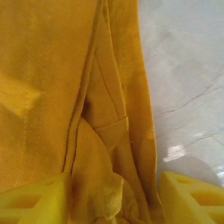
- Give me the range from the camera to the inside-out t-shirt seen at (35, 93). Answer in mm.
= 99
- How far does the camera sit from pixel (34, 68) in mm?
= 97
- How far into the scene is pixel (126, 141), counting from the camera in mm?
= 100
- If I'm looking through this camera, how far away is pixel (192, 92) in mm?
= 104
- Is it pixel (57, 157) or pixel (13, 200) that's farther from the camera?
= pixel (57, 157)
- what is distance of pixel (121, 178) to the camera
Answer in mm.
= 88
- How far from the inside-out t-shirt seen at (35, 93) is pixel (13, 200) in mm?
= 53
